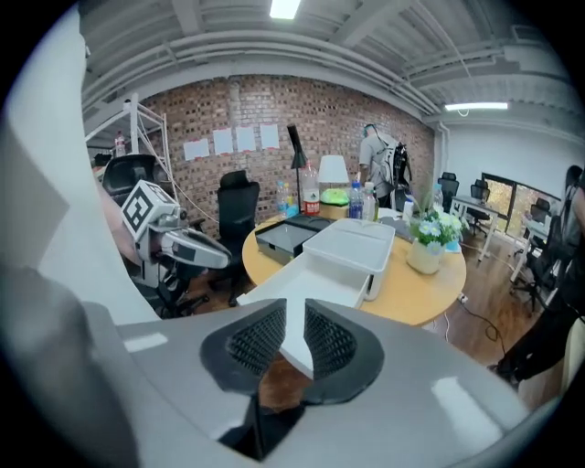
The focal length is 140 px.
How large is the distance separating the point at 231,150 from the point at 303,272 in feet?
5.732

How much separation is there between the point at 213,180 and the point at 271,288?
173.2cm

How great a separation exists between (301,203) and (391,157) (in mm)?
1043

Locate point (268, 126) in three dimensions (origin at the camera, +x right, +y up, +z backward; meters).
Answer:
(-0.332, 1.323, -1.471)

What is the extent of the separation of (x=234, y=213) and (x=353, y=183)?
3.835ft

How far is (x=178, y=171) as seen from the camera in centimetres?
133.4

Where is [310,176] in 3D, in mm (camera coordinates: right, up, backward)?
(79, 283, -675)

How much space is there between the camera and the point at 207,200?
5.135 ft

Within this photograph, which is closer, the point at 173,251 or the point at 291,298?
the point at 173,251

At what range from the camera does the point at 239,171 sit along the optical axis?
4.222ft

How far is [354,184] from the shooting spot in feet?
1.958

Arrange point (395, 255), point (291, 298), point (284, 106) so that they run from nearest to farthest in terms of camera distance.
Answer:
point (291, 298) → point (395, 255) → point (284, 106)

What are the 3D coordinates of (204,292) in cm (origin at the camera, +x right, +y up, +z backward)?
(-96.2, -63.5, -125.4)

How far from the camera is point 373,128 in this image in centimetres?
118.5

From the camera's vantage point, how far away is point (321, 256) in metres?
0.321

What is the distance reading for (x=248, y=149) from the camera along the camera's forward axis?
1509 mm

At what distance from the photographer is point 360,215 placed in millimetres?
625

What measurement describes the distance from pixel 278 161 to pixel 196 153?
102.5 centimetres

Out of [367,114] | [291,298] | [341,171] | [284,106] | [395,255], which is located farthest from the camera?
[367,114]

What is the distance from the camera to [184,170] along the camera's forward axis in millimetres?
1352

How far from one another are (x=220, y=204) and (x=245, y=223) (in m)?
0.655

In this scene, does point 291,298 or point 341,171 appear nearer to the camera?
point 291,298

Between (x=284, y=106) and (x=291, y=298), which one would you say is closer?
(x=291, y=298)
